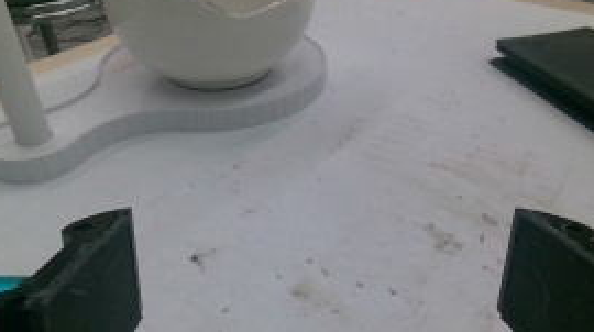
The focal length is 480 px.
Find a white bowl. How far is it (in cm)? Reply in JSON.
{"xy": [210, 23], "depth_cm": 26.6}
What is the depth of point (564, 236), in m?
0.088
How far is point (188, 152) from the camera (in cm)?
28.7
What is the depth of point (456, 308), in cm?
19.7
